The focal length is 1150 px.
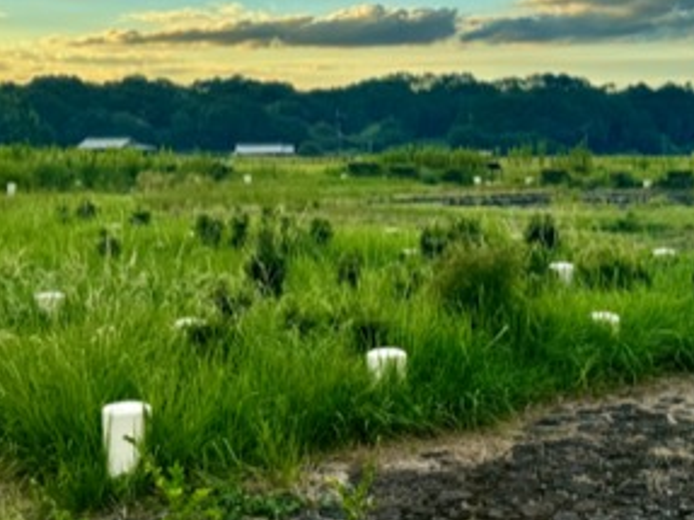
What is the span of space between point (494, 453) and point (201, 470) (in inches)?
50.6

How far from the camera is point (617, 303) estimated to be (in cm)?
705

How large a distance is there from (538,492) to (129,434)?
1.53m

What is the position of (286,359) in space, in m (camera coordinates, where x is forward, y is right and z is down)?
(5.21, -0.27, 0.44)

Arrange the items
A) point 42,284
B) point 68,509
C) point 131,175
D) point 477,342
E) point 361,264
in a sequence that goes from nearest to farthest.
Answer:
point 68,509 < point 477,342 < point 42,284 < point 361,264 < point 131,175

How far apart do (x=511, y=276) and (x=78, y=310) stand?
99.1 inches

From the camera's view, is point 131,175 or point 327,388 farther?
point 131,175

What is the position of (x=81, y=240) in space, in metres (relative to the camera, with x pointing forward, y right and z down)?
(10.44, -2.43, -0.18)

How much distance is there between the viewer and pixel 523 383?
5.79 meters

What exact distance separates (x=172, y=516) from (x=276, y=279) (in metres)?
5.12

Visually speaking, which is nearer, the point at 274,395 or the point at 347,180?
the point at 274,395

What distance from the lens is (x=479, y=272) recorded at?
6798 mm

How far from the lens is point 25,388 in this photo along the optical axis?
4.65 m

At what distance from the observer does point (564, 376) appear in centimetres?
608

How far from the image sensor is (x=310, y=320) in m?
6.12

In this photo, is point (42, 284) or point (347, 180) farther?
point (347, 180)

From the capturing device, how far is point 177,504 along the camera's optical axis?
8.77 feet

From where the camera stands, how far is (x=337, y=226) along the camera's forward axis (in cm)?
1241

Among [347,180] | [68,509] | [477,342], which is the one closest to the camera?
[68,509]

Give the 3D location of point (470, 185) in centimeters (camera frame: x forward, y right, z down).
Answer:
(3021, 322, -197)

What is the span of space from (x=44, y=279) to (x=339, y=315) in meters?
2.13

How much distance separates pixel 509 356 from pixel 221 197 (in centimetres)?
1400

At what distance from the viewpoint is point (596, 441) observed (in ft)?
16.8
